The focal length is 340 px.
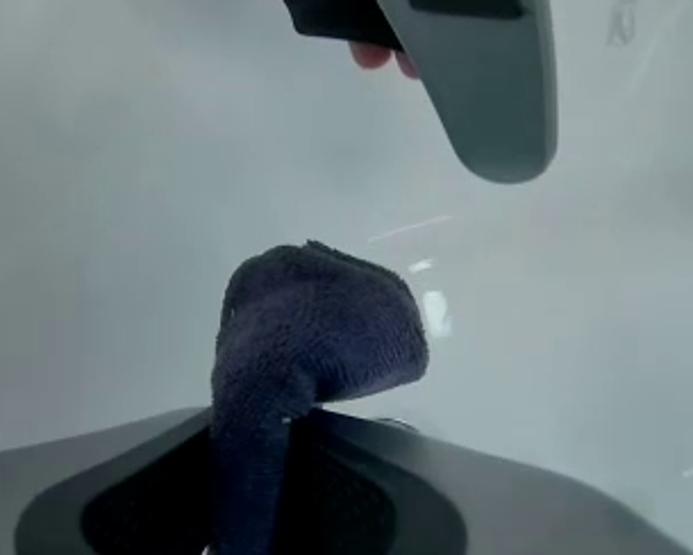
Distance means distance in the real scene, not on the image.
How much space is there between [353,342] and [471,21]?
78 mm

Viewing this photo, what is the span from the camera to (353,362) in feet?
0.30

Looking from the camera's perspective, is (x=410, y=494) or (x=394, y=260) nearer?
(x=410, y=494)

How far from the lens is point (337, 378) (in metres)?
0.09

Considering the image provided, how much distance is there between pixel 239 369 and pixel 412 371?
5.1cm

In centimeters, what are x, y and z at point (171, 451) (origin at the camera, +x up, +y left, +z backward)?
(-4.3, 3.9, -7.1)

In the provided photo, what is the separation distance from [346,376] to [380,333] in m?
0.01

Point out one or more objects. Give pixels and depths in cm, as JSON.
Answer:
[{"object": "dark blue cloth", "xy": [307, 324], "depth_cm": 8.8}]

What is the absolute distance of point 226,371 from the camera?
8.5cm

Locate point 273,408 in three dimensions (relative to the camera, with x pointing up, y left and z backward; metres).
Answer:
(-0.033, 0.017, -0.083)

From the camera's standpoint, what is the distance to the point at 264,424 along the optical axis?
0.272ft

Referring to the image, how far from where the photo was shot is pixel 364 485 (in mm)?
72

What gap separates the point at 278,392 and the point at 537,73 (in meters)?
0.09

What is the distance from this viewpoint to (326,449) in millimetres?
83

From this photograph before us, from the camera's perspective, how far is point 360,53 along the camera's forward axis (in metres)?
0.11

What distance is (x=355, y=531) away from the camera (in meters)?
0.07
